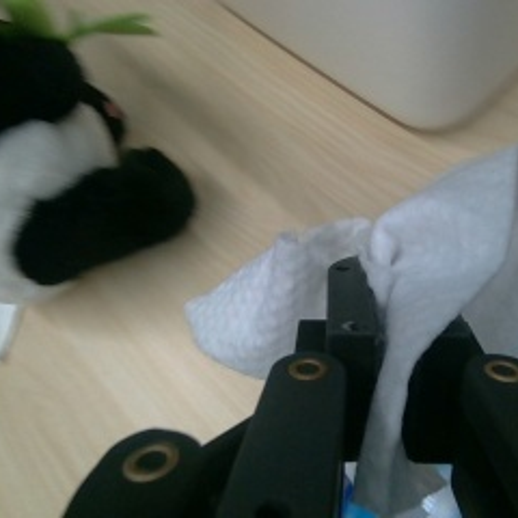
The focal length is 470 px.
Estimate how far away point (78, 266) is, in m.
0.23
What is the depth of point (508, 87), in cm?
27.7
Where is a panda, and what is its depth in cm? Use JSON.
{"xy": [16, 199], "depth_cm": 19.9}
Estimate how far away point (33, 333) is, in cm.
27.0
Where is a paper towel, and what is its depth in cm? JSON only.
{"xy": [450, 251], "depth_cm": 9.3}
